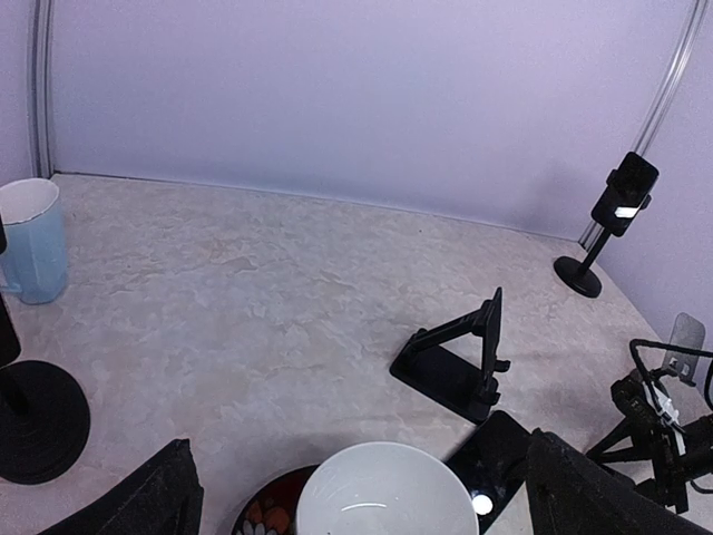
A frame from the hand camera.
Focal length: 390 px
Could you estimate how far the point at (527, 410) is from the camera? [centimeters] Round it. About 40 cm.
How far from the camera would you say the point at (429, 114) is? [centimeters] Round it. About 62 cm.
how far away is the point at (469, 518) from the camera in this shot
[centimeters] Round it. About 22 cm.
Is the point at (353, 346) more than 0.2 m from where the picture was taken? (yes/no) Yes.
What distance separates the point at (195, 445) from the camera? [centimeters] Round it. About 27 cm.
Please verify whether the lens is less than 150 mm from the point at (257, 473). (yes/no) No.
